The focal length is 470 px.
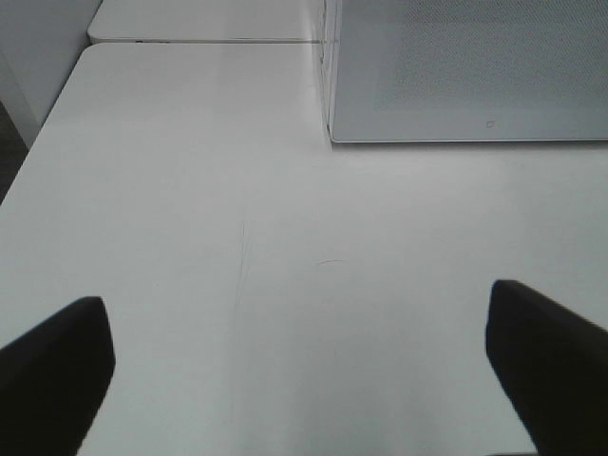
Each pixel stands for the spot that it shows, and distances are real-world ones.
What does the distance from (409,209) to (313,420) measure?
0.233 m

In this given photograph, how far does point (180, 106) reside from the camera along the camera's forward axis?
609 mm

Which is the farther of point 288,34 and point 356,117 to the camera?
point 288,34

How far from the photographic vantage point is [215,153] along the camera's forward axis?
1.792 ft

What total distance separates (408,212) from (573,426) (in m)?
0.401

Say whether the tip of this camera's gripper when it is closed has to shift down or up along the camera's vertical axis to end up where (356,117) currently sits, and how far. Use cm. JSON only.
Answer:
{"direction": "up", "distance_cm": 12.9}

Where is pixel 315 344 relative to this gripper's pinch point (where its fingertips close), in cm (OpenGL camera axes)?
(1.1, -8.1, -26.4)

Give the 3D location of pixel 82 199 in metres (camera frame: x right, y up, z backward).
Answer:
(-0.232, 0.009, -0.497)

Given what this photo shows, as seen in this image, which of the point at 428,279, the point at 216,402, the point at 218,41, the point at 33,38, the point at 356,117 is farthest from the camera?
the point at 218,41

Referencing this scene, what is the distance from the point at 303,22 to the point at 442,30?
1.248 feet

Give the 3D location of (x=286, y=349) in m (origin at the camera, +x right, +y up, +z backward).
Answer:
(-0.013, -0.115, -0.382)

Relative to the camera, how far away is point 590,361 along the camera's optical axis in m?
0.083

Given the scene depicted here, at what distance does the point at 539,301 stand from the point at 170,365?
32.7 centimetres

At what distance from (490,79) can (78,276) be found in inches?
17.48

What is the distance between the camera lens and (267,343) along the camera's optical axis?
1.265 feet

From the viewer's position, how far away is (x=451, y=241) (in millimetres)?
458

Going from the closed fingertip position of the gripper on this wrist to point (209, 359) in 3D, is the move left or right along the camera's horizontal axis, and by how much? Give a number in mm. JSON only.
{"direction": "left", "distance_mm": 74}

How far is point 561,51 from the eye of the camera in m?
0.462

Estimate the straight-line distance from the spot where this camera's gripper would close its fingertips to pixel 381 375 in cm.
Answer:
27.3

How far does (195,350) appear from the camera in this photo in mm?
382

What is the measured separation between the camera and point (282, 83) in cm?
64.5

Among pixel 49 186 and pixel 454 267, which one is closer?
pixel 454 267

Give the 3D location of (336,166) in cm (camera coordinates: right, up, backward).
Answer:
(3.9, 4.6, -53.1)

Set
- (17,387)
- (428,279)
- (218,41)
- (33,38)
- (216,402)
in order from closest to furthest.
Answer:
1. (17,387)
2. (216,402)
3. (428,279)
4. (33,38)
5. (218,41)

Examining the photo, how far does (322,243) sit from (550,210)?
239 millimetres

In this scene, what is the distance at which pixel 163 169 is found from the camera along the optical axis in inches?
20.77

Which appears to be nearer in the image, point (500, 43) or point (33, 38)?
point (500, 43)
